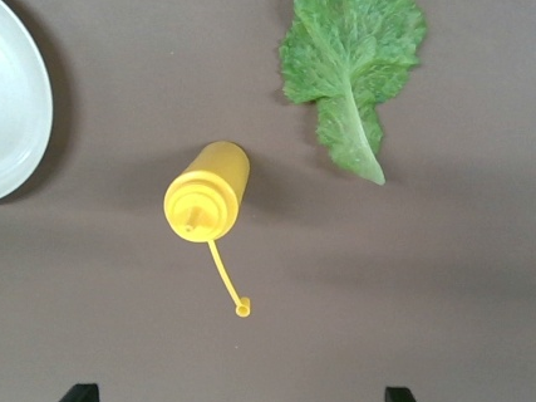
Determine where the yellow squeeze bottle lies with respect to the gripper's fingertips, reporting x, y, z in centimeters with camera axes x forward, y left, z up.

(13.7, 3.4, 7.8)

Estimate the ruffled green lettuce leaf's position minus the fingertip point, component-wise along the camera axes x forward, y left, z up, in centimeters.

(22.8, -7.1, 20.2)

